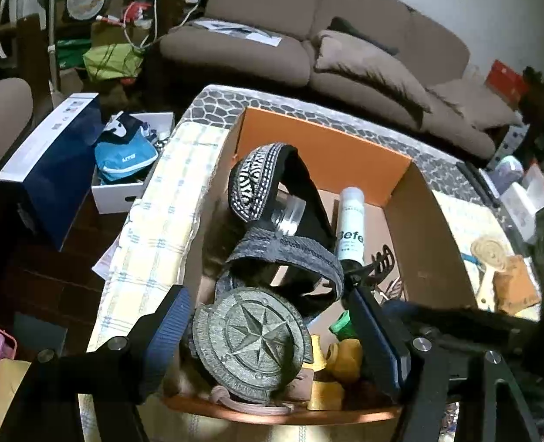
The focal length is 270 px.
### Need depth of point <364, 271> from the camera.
25.7 centimeters

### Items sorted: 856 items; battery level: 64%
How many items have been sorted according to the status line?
A total of 856 items have been sorted.

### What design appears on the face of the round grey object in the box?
A compass-like star

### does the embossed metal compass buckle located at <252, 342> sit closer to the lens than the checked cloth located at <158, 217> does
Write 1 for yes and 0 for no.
1

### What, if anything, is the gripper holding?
Nothing clearly visible

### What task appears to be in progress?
The gripper appears to be positioned over an open box of assorted items, possibly to pick up or place something.

